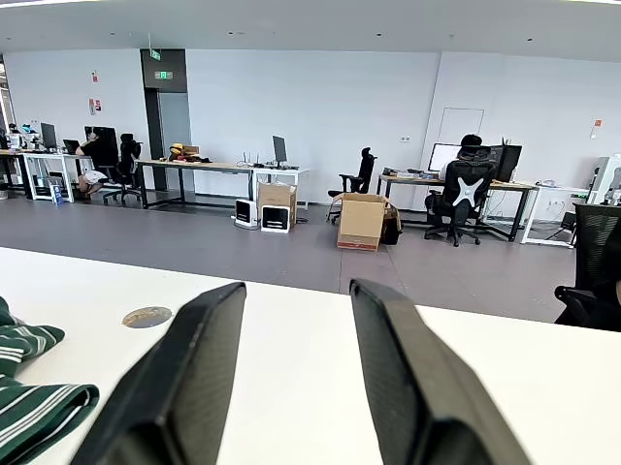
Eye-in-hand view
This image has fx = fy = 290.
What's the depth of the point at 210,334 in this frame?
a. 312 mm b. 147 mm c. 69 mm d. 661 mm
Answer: c. 69 mm
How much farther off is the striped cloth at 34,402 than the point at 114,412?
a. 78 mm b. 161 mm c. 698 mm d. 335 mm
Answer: b. 161 mm
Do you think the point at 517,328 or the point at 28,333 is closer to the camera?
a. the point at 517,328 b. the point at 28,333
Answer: b. the point at 28,333
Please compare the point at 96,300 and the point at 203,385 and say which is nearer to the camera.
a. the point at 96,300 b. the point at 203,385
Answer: b. the point at 203,385
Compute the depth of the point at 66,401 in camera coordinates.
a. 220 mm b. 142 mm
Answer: a. 220 mm
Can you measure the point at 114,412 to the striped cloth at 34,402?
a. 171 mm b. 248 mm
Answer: b. 248 mm
